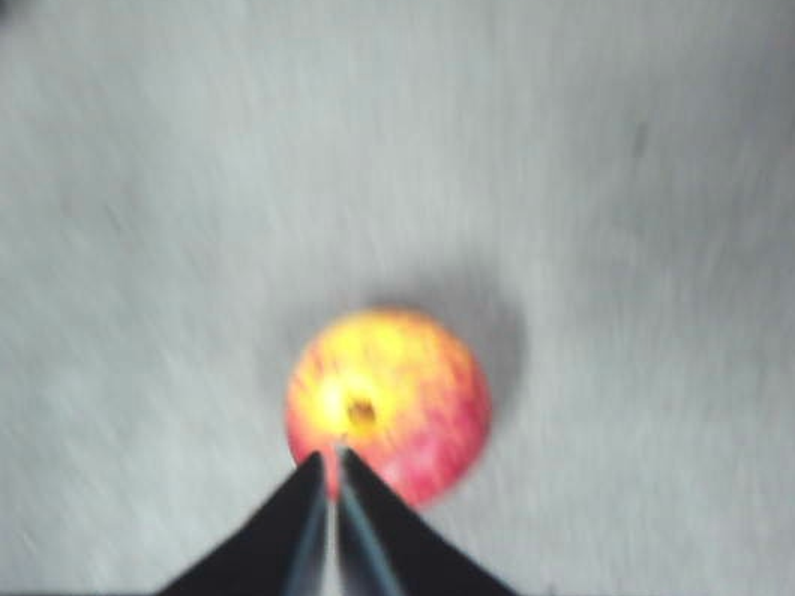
### What is the projected distance from the fingertips to the apple along the approach direction?
[A] 97 millimetres
[B] 49 millimetres
A

### Relative to the gripper, how far over to the left or right is the apple in mm?
19 millimetres to the right

